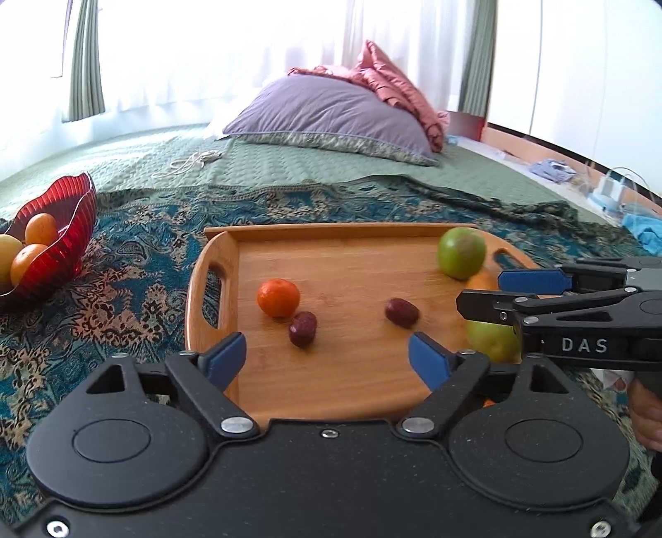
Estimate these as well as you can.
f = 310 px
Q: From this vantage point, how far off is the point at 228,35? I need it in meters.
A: Approximately 1.174 m.
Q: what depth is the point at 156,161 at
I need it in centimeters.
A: 73.2 cm from the camera.
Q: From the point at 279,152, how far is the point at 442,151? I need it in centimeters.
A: About 65.5 cm apart.
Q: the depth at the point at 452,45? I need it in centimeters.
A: 137.1 cm.
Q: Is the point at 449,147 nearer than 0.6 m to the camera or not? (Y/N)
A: N
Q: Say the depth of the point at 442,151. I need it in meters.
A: Close to 1.101 m.
